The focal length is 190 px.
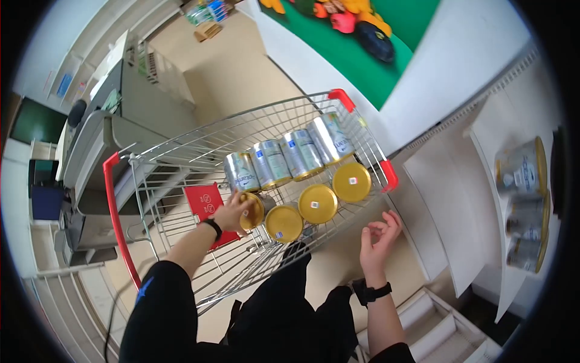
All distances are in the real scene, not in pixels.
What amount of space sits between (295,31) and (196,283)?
1.04m

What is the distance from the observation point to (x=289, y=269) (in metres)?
0.64

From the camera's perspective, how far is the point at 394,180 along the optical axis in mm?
470

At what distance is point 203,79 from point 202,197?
1468mm

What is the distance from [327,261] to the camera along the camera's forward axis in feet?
3.27

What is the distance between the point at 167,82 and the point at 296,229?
1.39m

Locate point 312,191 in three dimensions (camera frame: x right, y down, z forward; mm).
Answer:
(92, 59, 569)

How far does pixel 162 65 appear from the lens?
44.16 inches

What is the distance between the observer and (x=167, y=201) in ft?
3.69

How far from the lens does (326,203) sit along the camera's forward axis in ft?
1.85

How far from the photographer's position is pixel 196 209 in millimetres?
547

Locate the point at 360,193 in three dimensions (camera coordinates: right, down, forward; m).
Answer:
(0.250, 0.070, 0.553)

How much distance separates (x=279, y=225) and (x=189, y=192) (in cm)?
31.9

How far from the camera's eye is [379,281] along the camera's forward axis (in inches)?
11.91

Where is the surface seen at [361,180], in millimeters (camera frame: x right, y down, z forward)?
(250, 27, 547)

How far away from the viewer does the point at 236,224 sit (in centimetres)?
52.6
